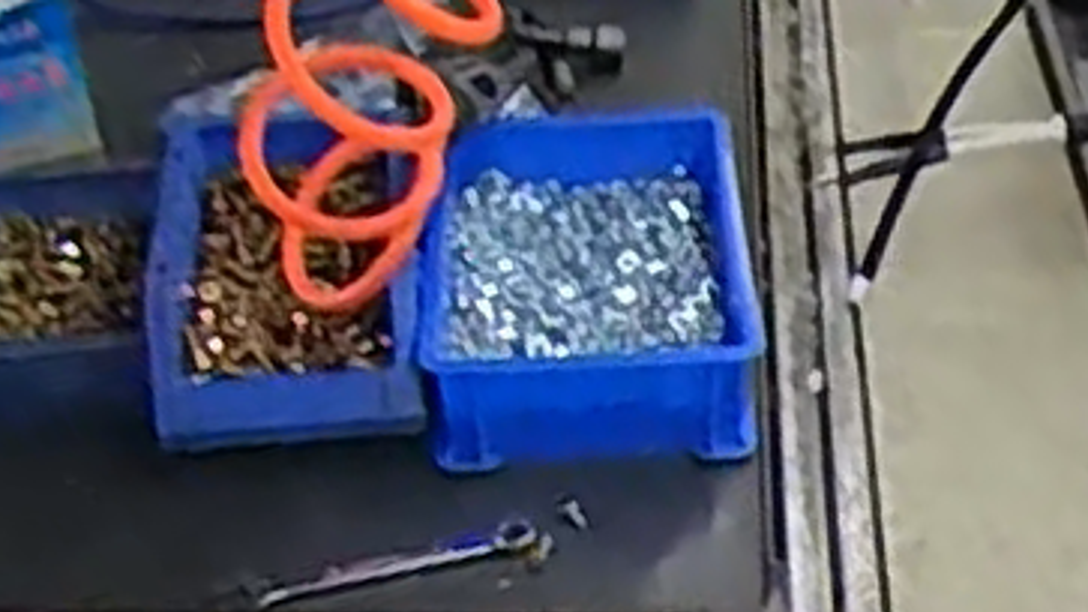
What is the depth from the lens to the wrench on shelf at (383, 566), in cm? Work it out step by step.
Edge pixels: (255, 598), (550, 544)
Physical span across the view ≈ 12.7 cm
Span in pixels = √((550 - 255)² + (598 - 544)²) = 300 px
Focal length ≈ 1770 px
Depth = focal length · physical span / span in pixels = 1770 · 12.7 / 300 = 74.9 cm
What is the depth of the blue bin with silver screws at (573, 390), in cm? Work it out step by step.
Edge pixels: (589, 115), (589, 459)
Physical span across the view ≈ 16.6 cm
Span in pixels = 459 - 115 = 344 px
Depth = focal length · physical span / span in pixels = 1770 · 16.6 / 344 = 85.4 cm
